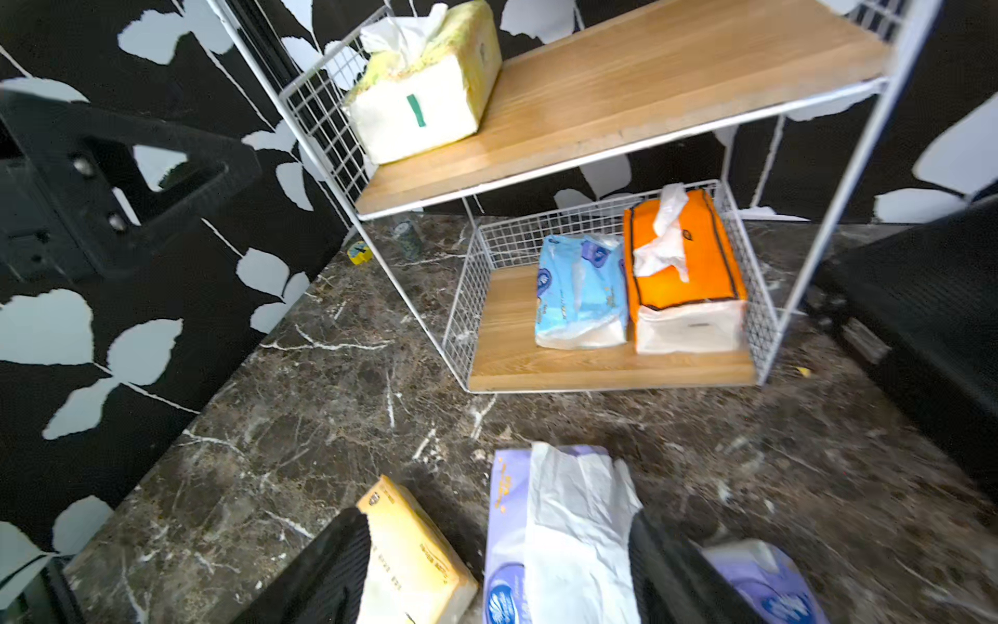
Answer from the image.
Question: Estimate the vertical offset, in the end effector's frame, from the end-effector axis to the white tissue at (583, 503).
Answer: The gripper should go 12.6 cm down.

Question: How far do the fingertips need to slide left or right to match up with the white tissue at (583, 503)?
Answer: Should be 6.1 cm to the right.

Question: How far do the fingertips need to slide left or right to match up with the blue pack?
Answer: Should be 9.4 cm to the right.

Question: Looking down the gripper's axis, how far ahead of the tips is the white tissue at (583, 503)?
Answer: About 10.2 cm, forward only.

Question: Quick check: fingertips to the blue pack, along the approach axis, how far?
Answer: 31.1 cm.

